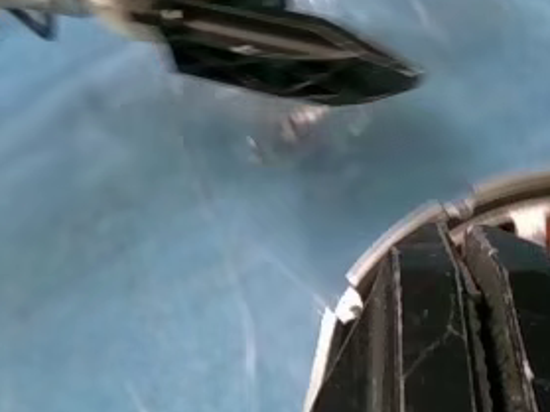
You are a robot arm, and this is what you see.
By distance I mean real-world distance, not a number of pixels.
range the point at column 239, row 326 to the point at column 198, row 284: 0.027 m
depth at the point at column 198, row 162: 0.296 m
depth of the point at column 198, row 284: 0.249 m
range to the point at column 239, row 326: 0.227 m
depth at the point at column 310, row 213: 0.245 m
